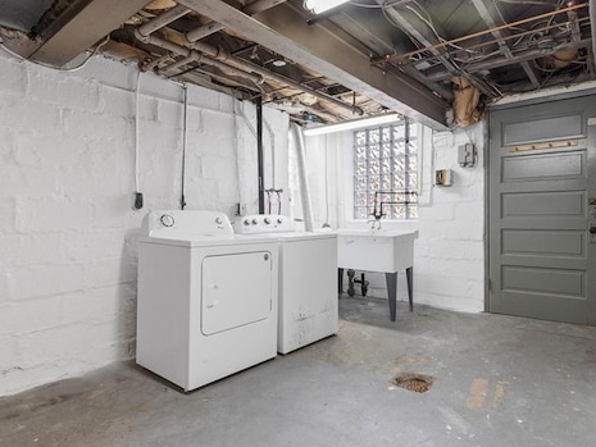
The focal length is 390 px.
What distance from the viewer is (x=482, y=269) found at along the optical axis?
4013 millimetres

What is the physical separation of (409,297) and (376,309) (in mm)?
383

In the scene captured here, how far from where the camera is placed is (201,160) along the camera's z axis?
3.43m

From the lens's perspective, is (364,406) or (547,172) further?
(547,172)

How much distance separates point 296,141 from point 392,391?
3.23 meters

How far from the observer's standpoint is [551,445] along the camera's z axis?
1739mm

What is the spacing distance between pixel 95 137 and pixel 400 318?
310 cm

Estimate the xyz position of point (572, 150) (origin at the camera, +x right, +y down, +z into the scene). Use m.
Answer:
(2.59, -0.69, 3.48)

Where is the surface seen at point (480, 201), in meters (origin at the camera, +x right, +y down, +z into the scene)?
(1.96, -0.24, 4.03)

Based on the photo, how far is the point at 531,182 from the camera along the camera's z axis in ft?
12.2

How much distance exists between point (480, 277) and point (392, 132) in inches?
83.4

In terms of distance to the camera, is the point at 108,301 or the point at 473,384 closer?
the point at 473,384

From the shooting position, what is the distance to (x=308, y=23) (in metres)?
2.32

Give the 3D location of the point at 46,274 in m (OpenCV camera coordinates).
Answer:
(-1.60, 0.32, 2.57)

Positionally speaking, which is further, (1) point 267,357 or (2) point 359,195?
(2) point 359,195

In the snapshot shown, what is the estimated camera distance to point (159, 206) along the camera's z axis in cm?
315

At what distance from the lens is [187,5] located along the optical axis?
1859 mm

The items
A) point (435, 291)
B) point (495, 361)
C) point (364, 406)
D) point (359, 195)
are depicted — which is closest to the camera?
point (364, 406)

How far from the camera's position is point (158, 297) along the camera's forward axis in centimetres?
262

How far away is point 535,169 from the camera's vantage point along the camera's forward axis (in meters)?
3.69

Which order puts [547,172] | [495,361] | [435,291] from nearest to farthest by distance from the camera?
[495,361] < [547,172] < [435,291]

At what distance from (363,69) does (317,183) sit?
2.70 metres

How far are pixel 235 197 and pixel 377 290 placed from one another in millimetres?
2244
